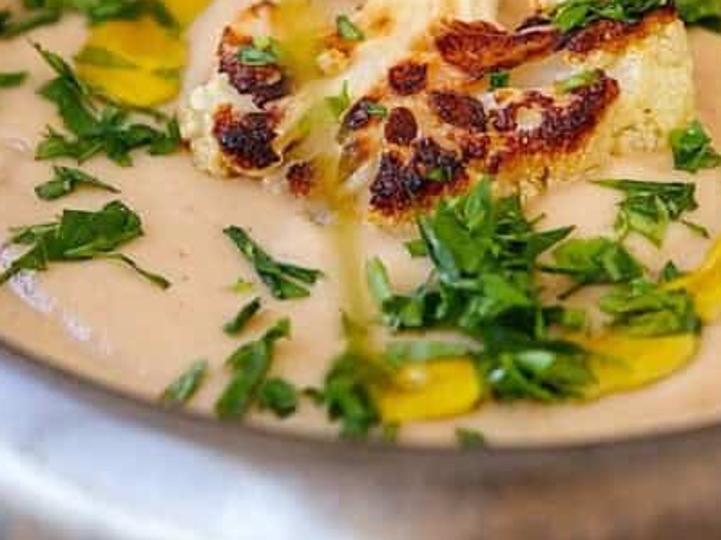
Depth to the creamy soup, please.
=> About 34.5 centimetres
Work out how far the roasted cauliflower floret is from the camera's viewpoint.
=> About 34.1 centimetres
